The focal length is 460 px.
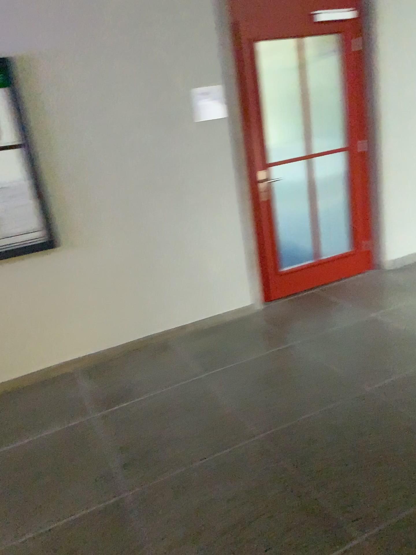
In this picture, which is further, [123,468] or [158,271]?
[158,271]

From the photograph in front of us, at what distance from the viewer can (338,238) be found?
427 centimetres

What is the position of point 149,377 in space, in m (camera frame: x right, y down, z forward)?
(-0.37, 0.68, 2.93)

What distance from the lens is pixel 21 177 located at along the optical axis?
2805 mm

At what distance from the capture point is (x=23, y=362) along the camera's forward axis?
3.06 meters

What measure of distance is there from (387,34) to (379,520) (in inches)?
138

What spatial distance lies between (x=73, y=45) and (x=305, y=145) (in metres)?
1.86

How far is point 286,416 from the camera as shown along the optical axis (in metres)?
2.35

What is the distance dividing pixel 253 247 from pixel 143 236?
91 centimetres

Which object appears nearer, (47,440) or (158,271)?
(47,440)

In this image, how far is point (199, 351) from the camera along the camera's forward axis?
3.18 m

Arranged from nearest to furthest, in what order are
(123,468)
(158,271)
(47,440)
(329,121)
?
1. (123,468)
2. (47,440)
3. (158,271)
4. (329,121)

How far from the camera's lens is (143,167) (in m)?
3.12

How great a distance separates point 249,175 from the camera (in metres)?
3.42

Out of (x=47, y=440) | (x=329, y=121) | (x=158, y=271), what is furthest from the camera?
(x=329, y=121)

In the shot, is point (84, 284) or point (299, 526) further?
point (84, 284)

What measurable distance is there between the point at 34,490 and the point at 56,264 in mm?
1406

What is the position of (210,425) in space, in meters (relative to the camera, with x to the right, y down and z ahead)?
(0.02, 0.79, 2.37)

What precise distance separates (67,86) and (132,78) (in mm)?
418

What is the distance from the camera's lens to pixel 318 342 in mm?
3039

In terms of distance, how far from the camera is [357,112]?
12.4 ft

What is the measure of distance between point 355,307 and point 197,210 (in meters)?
1.40

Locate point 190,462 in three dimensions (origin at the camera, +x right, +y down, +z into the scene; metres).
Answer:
(-0.08, 0.88, 2.13)
